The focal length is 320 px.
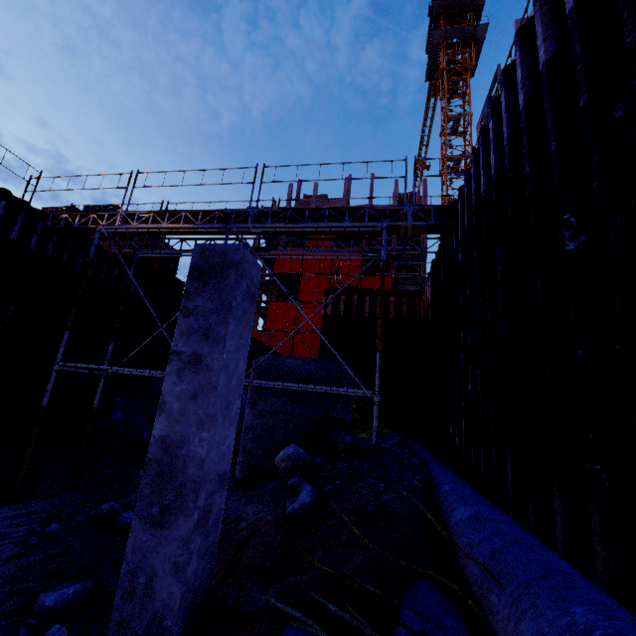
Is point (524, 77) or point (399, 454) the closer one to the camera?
point (524, 77)

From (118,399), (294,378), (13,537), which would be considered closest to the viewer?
(13,537)

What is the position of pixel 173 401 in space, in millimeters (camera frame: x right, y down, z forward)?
(-1444, 839, 3176)

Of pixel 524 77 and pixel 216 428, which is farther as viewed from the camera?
pixel 524 77

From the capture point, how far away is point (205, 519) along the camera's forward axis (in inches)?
119

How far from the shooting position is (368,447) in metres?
7.51

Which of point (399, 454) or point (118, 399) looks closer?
point (399, 454)

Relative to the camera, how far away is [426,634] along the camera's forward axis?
7.41 ft

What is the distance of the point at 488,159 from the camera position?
17.0ft

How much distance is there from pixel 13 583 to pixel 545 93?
8.87 metres

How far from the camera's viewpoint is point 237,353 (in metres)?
3.52

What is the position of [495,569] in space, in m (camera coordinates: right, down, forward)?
(1.20, 1.71, 2.16)

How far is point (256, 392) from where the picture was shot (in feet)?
31.1

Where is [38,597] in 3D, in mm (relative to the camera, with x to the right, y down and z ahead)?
(-3570, 3570, 4059)

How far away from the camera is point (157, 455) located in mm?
3053

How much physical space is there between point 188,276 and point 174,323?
14.0 meters

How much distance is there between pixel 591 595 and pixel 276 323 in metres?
40.3

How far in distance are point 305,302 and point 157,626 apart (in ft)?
129

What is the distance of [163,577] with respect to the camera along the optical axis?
2746 millimetres

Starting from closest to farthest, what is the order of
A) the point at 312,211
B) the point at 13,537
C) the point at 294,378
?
1. the point at 13,537
2. the point at 312,211
3. the point at 294,378

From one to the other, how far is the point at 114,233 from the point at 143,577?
10691 mm

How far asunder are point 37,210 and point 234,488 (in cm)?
996

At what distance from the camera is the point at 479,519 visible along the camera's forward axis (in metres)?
2.88
